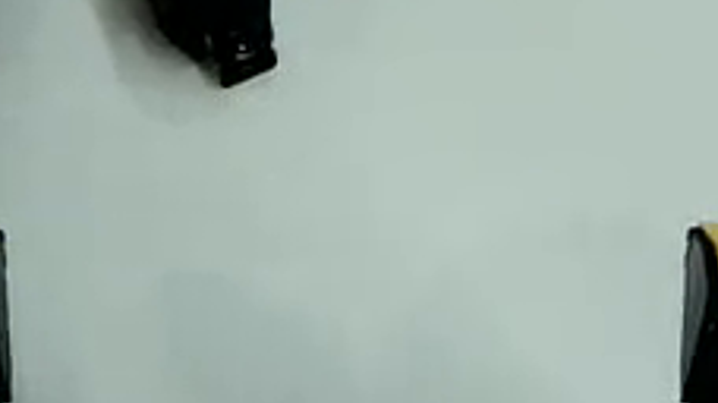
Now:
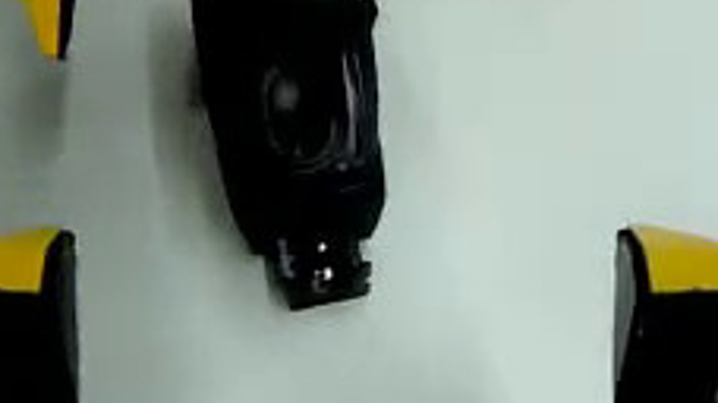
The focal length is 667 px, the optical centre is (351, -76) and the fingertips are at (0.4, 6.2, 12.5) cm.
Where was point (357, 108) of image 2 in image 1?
out of view
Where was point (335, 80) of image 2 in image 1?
out of view
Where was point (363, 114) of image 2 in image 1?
out of view
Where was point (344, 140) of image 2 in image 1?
out of view
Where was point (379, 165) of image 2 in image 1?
out of view
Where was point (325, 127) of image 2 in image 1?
out of view
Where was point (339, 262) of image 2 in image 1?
[251, 37]
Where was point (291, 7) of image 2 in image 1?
out of view
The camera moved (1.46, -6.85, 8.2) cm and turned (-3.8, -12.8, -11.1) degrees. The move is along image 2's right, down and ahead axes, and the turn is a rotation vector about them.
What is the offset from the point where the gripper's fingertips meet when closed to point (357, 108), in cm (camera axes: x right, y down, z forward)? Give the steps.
Match in image 1: out of view, so can't triangulate
Depth ≈ 15.4 cm
Right of the camera ≈ 0.1 cm
Down from the camera ≈ 4.4 cm
From the fingertips = (right, down, depth) - fingertips = (0.1, 4.4, 15.4) - (0.4, 6.2, 12.5) = (-0.3, -1.8, 2.9) cm
Between the fingers? no
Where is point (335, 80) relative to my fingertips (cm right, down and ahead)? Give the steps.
Match in image 1: out of view, so can't triangulate
Depth ≈ 15.1 cm
Right of the camera = (x - centre x) * depth / focal length = (335 - 351) * 15.1 / 667 = -0.4 cm
Down from the camera = (y - centre y) * depth / focal length = (80 - (-76)) * 15.1 / 667 = 3.5 cm
From the fingertips = (right, down, depth) - fingertips = (-0.4, 3.5, 15.1) - (0.4, 6.2, 12.5) = (-0.8, -2.7, 2.6) cm
Between the fingers? no
